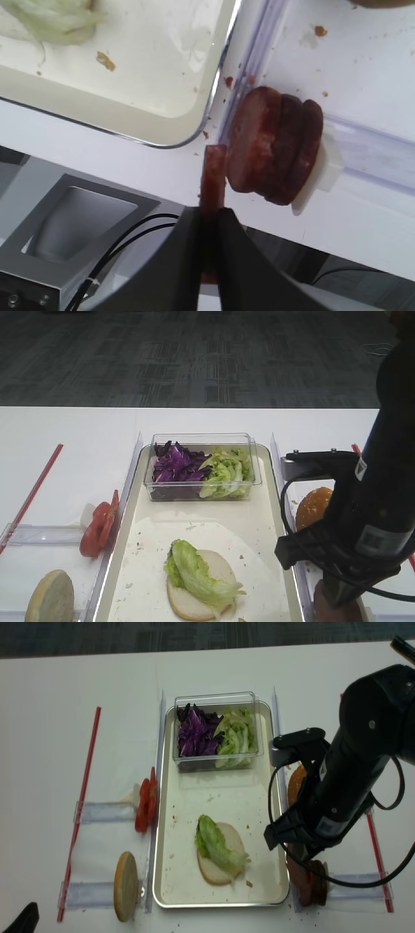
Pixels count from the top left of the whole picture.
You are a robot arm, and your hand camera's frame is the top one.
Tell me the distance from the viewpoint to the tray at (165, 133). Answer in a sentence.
That's 20.0 centimeters.
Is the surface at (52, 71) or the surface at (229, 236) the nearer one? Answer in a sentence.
The surface at (229, 236) is closer.
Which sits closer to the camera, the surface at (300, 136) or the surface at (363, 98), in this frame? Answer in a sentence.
That's the surface at (300, 136).
